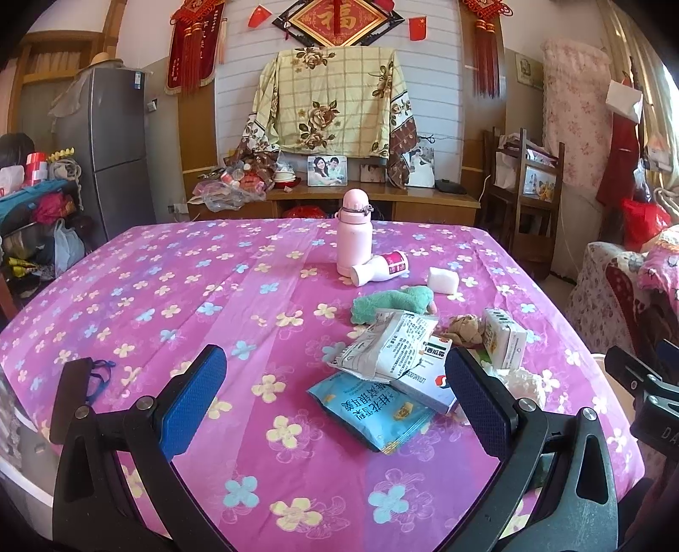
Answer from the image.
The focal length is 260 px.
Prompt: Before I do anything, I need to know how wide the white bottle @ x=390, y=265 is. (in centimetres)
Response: 5.0 centimetres.

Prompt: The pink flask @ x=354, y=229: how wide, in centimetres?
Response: 6.5 centimetres.

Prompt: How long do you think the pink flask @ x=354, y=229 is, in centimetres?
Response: 14.6 centimetres.

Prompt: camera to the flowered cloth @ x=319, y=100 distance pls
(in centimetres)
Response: 135.0 centimetres.

